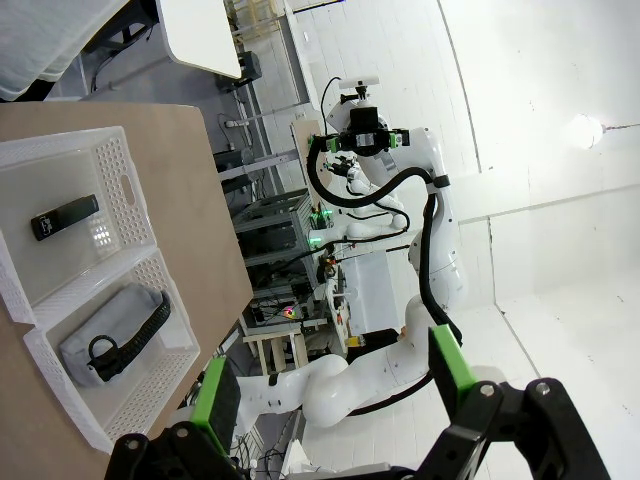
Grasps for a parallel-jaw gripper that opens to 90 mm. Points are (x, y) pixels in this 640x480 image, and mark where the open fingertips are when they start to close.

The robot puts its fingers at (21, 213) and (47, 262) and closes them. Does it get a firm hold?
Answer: No

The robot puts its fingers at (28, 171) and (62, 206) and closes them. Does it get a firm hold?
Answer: No

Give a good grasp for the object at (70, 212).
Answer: [[56, 201], [68, 233]]

